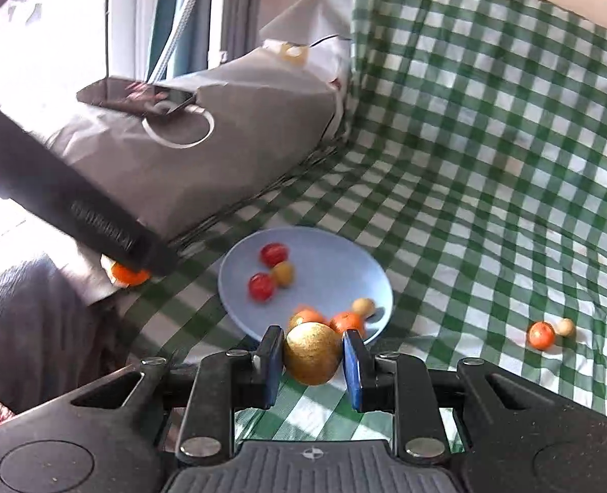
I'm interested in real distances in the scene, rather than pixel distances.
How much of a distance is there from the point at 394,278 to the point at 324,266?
9.6 cm

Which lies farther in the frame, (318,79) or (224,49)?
(224,49)

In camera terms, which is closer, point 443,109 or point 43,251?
point 43,251

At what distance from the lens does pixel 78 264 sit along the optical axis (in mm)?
330

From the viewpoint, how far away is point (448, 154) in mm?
697

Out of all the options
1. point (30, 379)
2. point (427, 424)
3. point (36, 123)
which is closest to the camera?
point (427, 424)

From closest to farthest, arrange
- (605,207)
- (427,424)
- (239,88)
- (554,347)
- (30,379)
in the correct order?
(427,424) < (30,379) < (554,347) < (239,88) < (605,207)

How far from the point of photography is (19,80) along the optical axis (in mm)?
812

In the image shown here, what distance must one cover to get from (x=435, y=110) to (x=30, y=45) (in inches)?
43.75

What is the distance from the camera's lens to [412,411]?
0.226 feet

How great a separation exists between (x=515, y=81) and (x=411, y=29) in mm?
233

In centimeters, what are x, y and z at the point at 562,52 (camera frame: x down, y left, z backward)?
(-36.5, -48.0, -51.9)

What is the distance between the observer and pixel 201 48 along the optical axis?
910mm

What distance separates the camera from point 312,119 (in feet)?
2.02

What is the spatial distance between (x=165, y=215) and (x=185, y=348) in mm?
144

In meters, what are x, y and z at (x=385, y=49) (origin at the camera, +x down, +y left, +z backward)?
(-0.403, -0.164, -0.690)

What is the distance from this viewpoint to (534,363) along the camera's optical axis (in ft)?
1.30

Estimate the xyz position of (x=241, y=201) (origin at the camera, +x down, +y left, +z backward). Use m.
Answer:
(-0.066, 0.091, -0.546)

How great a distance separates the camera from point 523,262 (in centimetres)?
54.6

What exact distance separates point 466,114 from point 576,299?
398 millimetres

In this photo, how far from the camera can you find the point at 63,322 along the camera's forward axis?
0.981ft

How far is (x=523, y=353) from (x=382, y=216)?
0.30 metres
